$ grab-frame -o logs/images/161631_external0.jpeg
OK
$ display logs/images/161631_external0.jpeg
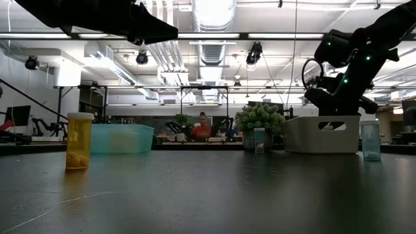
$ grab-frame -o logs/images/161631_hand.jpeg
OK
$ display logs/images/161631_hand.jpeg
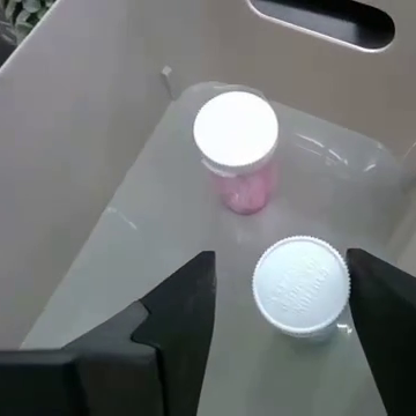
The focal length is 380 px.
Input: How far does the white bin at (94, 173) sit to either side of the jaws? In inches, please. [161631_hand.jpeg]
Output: left by 3.0
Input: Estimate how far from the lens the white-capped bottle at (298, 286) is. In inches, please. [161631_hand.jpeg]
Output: 3.9
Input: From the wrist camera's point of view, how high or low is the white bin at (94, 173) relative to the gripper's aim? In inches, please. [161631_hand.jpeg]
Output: up by 0.5
